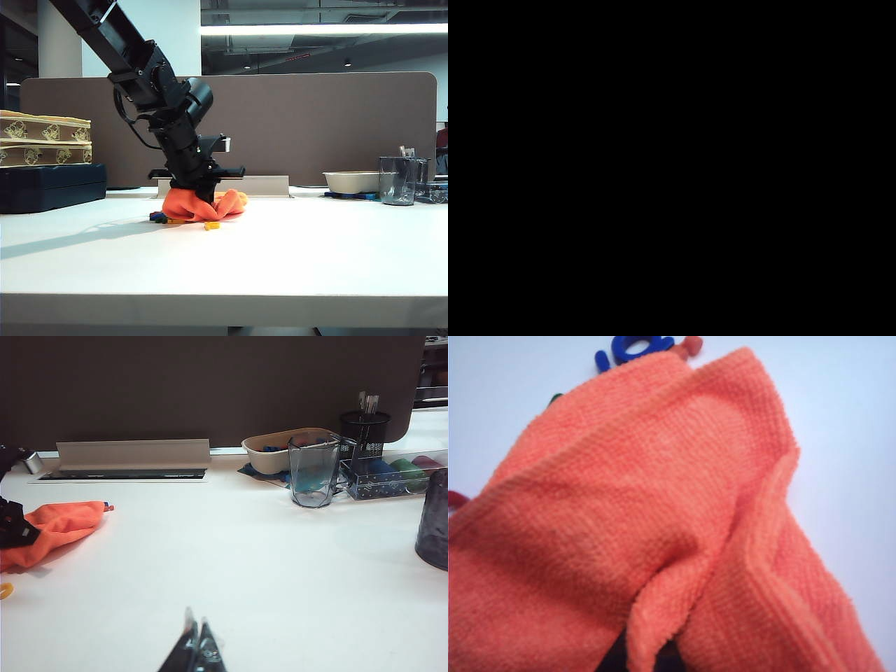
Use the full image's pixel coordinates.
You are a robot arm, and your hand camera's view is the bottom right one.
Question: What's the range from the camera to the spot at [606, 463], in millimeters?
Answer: About 97 mm.

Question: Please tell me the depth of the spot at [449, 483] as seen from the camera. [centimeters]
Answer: The camera is 11.7 cm from the spot at [449, 483].

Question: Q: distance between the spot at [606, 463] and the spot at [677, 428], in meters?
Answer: Around 0.026 m.

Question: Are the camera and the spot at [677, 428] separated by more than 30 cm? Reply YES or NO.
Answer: NO

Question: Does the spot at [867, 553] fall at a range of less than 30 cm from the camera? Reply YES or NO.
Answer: YES

